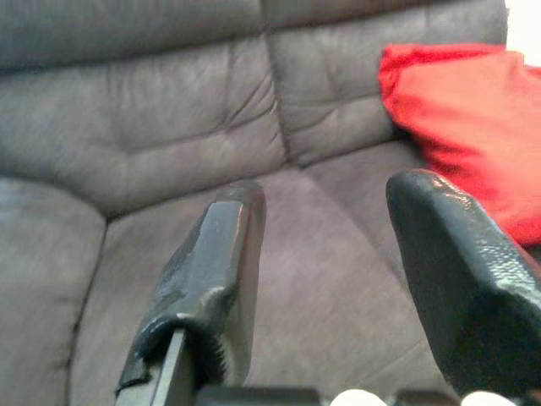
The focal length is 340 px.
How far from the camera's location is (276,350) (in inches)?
17.17

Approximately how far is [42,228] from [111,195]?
164 mm

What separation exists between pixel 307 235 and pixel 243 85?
40.0 centimetres

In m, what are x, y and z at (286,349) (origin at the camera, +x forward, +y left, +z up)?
(0.437, -0.021, -0.198)

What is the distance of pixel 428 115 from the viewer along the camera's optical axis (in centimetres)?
71.7

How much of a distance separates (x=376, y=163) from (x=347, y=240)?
0.285 meters

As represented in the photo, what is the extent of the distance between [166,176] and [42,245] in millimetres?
273

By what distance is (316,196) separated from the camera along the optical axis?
0.713 meters

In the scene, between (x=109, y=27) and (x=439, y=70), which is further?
(x=439, y=70)

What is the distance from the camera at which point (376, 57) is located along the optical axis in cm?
85.0

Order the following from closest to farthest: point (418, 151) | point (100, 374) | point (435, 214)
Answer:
1. point (435, 214)
2. point (100, 374)
3. point (418, 151)

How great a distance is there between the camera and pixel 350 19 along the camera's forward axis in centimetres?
84.3

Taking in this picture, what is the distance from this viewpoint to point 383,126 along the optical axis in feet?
2.840

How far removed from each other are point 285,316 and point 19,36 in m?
0.675

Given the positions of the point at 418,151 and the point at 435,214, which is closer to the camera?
the point at 435,214

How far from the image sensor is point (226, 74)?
0.773 m

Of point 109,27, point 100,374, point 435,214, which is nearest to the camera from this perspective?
point 435,214

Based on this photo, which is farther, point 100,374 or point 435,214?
point 100,374

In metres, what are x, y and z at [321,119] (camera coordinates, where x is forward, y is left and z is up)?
(0.849, -0.127, 0.186)

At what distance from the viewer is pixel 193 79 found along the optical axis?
746mm

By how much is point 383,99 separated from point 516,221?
0.461m

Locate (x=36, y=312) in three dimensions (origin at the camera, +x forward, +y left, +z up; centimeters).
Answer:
(44.1, 30.1, -15.2)

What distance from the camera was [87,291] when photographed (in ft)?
1.799
